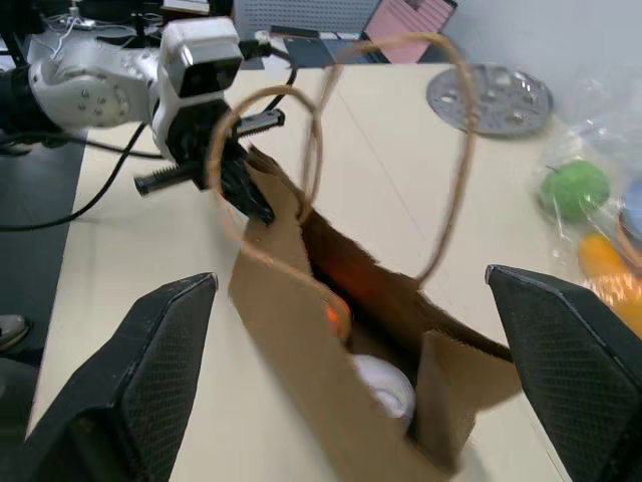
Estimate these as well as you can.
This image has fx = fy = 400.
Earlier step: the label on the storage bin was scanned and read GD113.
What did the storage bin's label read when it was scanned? GD113
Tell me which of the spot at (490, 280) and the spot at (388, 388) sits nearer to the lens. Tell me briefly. The spot at (490, 280).
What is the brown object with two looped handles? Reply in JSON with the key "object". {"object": "paper bag"}
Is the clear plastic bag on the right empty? No, it has colourful items in it.
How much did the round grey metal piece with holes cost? Can't tell from the photo.
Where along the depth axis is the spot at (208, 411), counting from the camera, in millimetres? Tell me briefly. Close to 324 mm.
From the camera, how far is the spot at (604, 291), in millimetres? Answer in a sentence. The camera is 438 mm from the spot at (604, 291).
